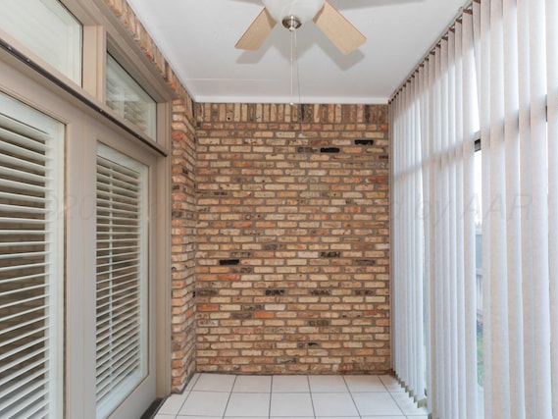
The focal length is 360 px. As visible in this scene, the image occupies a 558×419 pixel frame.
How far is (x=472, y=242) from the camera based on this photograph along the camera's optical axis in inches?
78.3

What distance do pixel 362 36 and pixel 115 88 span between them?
60.2 inches

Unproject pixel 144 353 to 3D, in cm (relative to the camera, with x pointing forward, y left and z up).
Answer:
(274, 102, -110)

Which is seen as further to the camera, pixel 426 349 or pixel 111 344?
pixel 426 349

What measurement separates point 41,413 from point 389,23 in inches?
108

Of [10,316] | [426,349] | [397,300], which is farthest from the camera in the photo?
[397,300]

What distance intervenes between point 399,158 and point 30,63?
8.82 feet

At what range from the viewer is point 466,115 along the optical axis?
78.9 inches

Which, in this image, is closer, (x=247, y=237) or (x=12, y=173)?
(x=12, y=173)

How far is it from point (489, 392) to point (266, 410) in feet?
5.32

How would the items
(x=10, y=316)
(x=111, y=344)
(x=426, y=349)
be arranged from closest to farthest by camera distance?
(x=10, y=316), (x=111, y=344), (x=426, y=349)

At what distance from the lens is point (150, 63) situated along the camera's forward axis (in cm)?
247

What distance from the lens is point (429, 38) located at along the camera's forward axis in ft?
7.84

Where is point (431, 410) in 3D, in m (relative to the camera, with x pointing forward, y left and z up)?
(2.48, -1.05, -1.39)

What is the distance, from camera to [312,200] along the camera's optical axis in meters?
3.46

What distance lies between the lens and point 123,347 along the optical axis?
238cm

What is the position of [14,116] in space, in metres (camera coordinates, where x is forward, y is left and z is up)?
(1.41, 1.03, 0.36)

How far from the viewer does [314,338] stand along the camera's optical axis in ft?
11.2

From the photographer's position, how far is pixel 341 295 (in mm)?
3424

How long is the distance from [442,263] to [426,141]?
34.4 inches

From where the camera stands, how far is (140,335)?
8.82 ft

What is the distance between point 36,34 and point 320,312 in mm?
2920

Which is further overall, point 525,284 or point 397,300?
point 397,300
